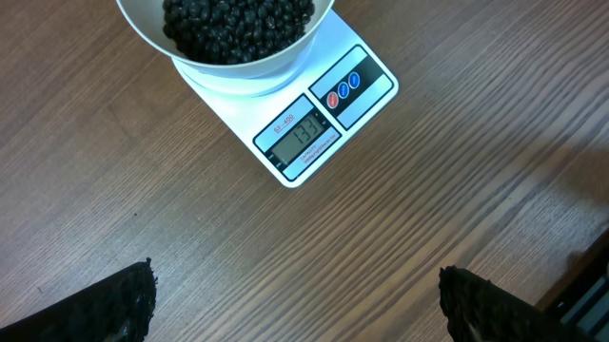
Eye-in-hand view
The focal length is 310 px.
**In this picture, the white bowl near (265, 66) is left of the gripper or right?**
Pretty sure it's left.

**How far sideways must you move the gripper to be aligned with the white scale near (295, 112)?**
Estimate: 0.010 m left.

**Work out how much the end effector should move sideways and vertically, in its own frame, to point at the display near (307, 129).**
Move the gripper 0.002 m right and 0.021 m down.

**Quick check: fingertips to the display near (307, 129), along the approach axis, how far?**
0.212 m more.

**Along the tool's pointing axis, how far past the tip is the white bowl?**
About 0.167 m, forward only.

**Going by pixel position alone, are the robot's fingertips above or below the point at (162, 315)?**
The robot's fingertips appear above the point at (162, 315) in the image.

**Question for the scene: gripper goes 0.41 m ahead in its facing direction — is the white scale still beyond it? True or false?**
False.

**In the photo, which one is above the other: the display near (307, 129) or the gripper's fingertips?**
In the photo, the display near (307, 129) is above the gripper's fingertips.

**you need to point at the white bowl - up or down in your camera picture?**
Nudge it up.

